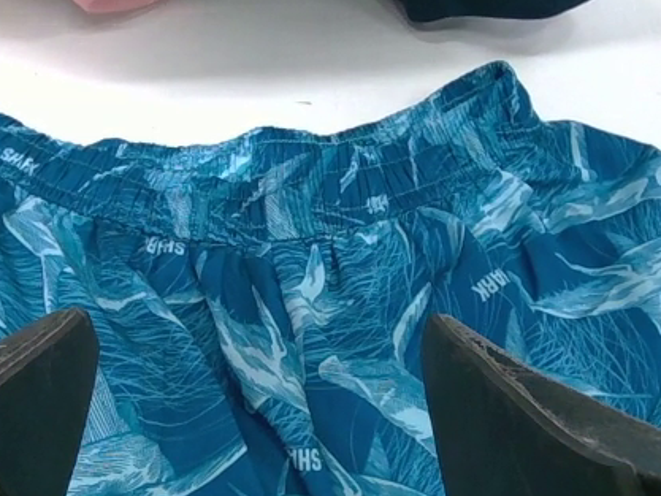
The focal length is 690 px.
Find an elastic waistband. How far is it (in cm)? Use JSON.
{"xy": [279, 184], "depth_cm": 33.4}
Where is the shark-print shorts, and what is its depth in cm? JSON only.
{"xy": [260, 255], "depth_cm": 31.6}
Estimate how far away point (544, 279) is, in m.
0.34
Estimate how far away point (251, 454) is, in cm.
27.9
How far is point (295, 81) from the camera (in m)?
0.41
